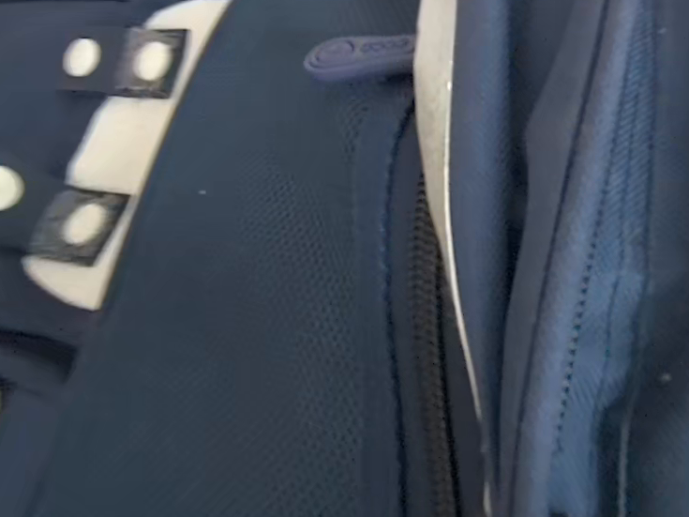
Which is further off, the spot at column 80, row 238 or the spot at column 569, row 23?
A) the spot at column 569, row 23
B) the spot at column 80, row 238
B
How do the spot at column 471, row 289 and the spot at column 90, row 222 compare, which is closer to the camera?
A) the spot at column 90, row 222
B) the spot at column 471, row 289
B
Could you check which is nearer to the camera, the spot at column 121, row 266 or the spot at column 101, row 256?
A) the spot at column 121, row 266
B) the spot at column 101, row 256
A
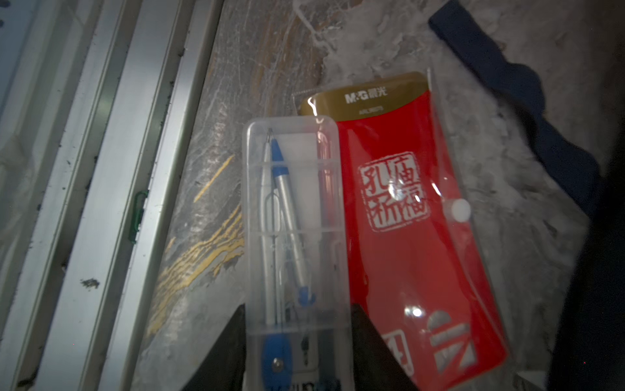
Which is further off, the spot at column 558, row 27 or the spot at column 100, row 113?
A) the spot at column 100, row 113
B) the spot at column 558, row 27
B
How do the spot at column 451, row 89 and the spot at column 134, row 369 compare, which is closer to the camera?
A) the spot at column 451, row 89
B) the spot at column 134, row 369
B
Could you check which is nearer to the camera, the spot at column 499, row 41 or the spot at column 233, row 212?
A) the spot at column 233, row 212
B) the spot at column 499, row 41
A
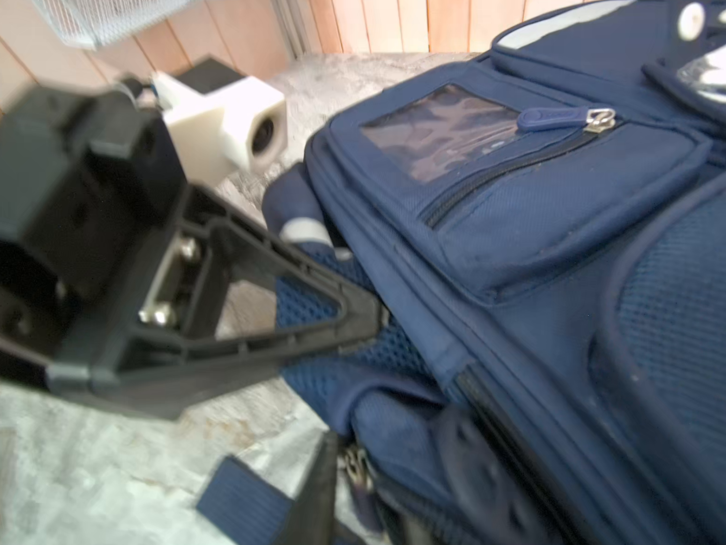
Which is further off, the spot at column 124, row 50 or the spot at column 342, row 165?
A) the spot at column 124, row 50
B) the spot at column 342, row 165
A
How do the spot at column 282, row 488 and the spot at column 467, row 207 compare, which is closer to the camera?
A) the spot at column 282, row 488
B) the spot at column 467, row 207
B
Could you check which is nearer to the camera, the spot at column 448, row 159 or the spot at column 268, row 363?
A) the spot at column 448, row 159
B) the spot at column 268, row 363
B
